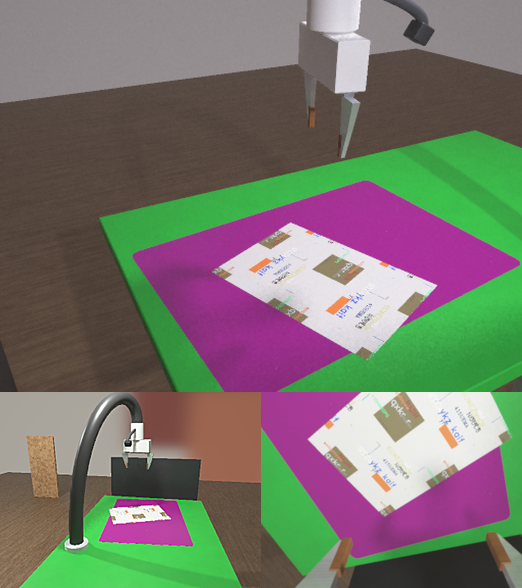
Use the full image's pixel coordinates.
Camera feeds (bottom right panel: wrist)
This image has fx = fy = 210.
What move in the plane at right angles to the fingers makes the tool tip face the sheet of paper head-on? For a straight-on approach to the sheet of paper, shift the end effector 0.2 centimetres left and 3.6 centimetres up.
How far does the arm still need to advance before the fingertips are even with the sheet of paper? The axial distance from the jaws to the sheet of paper is 24.4 centimetres.
